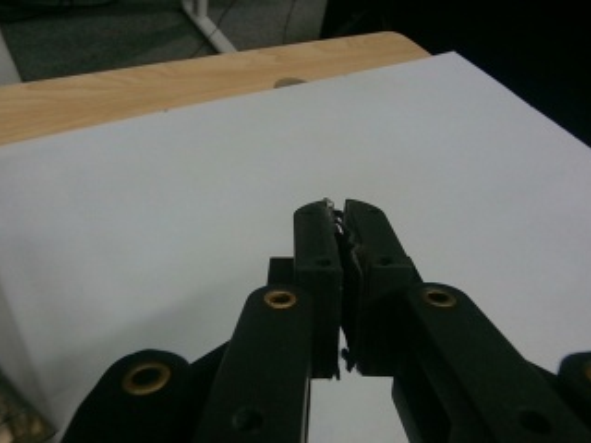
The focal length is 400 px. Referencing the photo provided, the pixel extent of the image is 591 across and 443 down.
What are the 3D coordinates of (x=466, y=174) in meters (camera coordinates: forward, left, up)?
(0.362, -0.155, 0.043)

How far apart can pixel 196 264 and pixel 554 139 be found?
0.412 meters

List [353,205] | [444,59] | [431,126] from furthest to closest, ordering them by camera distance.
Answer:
[444,59]
[431,126]
[353,205]

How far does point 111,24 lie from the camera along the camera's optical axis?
1574mm

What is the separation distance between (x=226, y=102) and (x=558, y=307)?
308mm

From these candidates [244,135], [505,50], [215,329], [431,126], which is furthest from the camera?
[505,50]

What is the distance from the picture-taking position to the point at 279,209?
28.6cm

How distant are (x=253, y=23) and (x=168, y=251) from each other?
1.857 meters

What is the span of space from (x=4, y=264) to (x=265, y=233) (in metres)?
0.149

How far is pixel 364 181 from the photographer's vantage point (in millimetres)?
325

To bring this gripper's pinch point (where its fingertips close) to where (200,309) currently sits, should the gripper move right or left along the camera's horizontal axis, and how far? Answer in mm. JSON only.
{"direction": "left", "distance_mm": 64}

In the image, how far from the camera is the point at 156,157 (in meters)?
0.293

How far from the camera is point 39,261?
22.4 cm

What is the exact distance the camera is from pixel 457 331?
0.064m

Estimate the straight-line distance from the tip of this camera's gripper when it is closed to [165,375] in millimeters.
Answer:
64

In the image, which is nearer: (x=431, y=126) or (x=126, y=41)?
(x=431, y=126)

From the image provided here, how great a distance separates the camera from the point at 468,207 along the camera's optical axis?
333mm

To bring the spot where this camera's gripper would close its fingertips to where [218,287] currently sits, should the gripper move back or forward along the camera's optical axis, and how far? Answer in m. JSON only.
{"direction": "forward", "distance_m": 0.124}

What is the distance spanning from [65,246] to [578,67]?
0.898 meters

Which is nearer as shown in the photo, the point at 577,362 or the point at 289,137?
the point at 577,362

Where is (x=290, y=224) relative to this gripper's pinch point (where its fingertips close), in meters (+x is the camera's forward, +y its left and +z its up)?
(0.167, 0.013, 0.006)

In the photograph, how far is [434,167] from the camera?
35.8 centimetres

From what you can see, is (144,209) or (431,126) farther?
(431,126)

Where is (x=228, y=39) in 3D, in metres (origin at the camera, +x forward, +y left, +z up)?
(1.689, 0.285, 0.768)

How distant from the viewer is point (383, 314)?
0.081m

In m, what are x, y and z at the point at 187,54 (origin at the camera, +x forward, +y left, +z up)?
(1.550, 0.419, 0.647)

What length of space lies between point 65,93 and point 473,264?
36.4 centimetres
